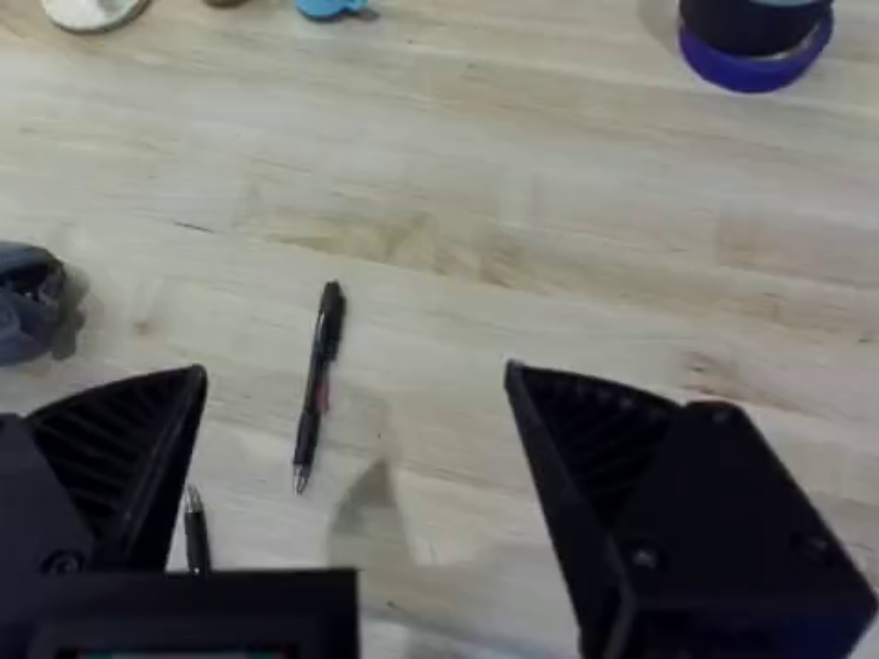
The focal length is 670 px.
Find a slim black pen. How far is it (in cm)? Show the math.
Location: (332, 308)
Opposite edges: (299, 493), (336, 282)
Apparent size = sqrt((336 - 299)**2 + (493 - 282)**2) = 214 px
Actual size ~ 14.4 cm
Depth = focal length * actual size / apparent size = 670 * 14.4 / 214 = 45.1 cm
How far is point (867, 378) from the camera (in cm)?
41.6
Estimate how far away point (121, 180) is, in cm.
52.2
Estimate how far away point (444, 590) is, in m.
0.40
